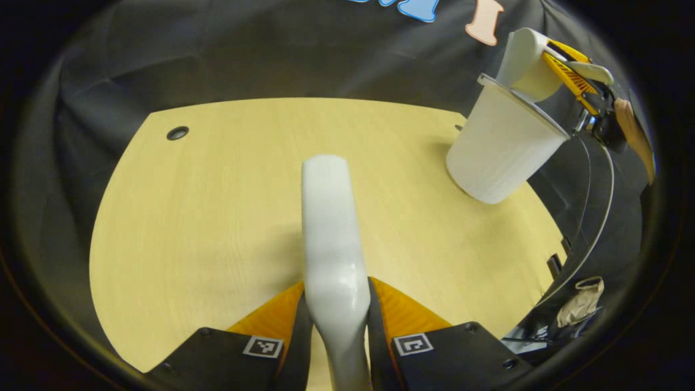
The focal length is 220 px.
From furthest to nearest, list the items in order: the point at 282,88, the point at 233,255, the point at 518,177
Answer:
1. the point at 282,88
2. the point at 518,177
3. the point at 233,255

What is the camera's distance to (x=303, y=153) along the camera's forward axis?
0.364 meters

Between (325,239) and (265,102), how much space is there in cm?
47.3

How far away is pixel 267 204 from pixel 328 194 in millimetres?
175

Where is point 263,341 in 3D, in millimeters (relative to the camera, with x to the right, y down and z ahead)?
(-33, 70, 65)

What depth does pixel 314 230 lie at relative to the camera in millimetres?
129

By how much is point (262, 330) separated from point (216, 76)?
0.544 meters

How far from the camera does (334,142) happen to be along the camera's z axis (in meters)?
0.404

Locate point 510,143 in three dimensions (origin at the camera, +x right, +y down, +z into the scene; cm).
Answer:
(28.4, -9.5, 28.2)

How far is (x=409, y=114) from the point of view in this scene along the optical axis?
1.864 feet

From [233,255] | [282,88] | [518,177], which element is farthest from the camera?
[282,88]

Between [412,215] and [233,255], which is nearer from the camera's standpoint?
[233,255]

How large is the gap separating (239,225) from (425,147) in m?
0.429

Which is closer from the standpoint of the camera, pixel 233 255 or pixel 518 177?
pixel 233 255

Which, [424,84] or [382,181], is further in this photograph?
[424,84]

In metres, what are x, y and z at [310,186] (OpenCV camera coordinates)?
(-0.026, -0.007, 0.146)

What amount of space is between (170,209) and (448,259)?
1.390 ft

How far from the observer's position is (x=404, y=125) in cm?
51.7

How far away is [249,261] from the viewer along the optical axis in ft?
0.753

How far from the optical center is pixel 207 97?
15.51 inches

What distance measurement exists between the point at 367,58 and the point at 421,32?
186 mm

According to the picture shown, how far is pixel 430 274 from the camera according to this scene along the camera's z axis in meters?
0.271

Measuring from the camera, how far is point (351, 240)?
12.9 centimetres
